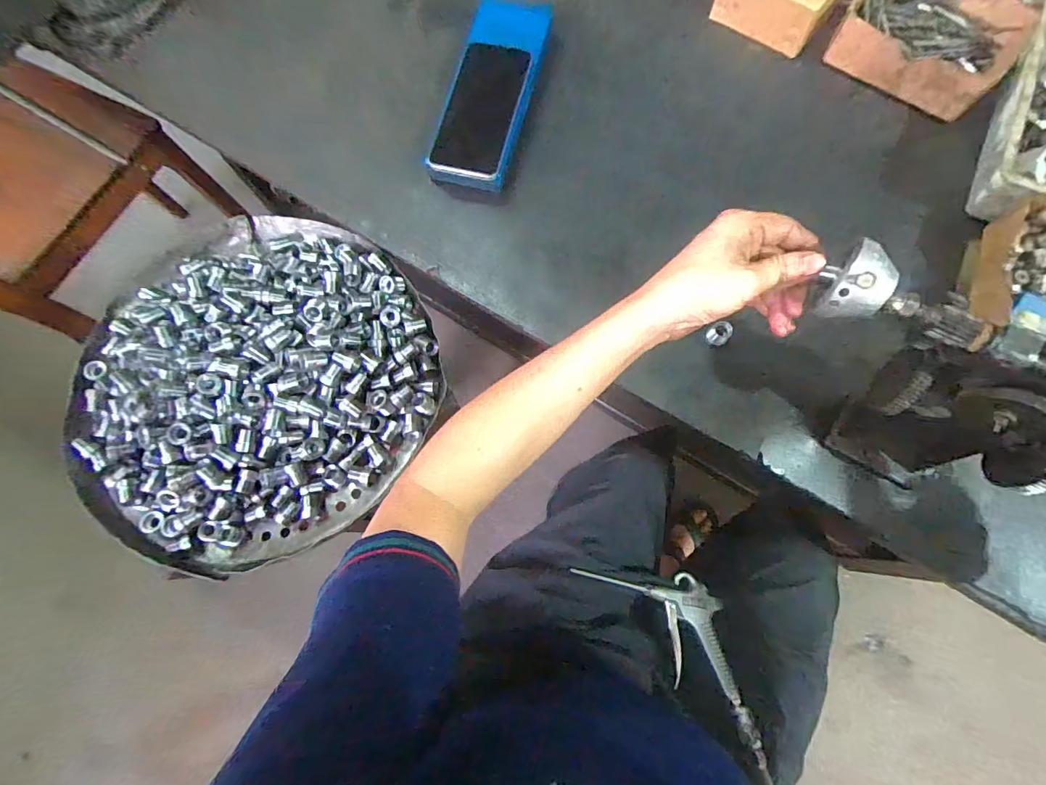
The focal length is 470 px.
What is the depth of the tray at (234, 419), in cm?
49.5
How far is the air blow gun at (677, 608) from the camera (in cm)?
51.1
